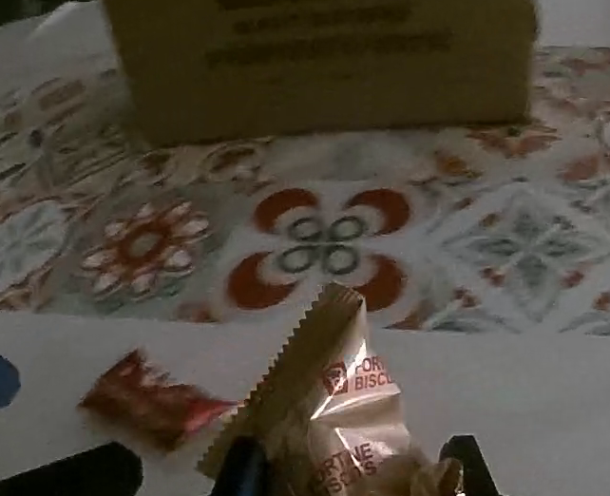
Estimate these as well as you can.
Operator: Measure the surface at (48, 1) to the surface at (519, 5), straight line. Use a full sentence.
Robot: distance from the surface at (48, 1) to the surface at (519, 5) is roughly 184.1 centimetres
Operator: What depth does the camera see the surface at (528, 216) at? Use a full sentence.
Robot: Measured from the camera, the surface at (528, 216) is 25.2 centimetres away.
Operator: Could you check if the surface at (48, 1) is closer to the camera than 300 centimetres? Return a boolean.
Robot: true
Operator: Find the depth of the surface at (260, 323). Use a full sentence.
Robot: The distance between the lens and the surface at (260, 323) is 22.9 centimetres.
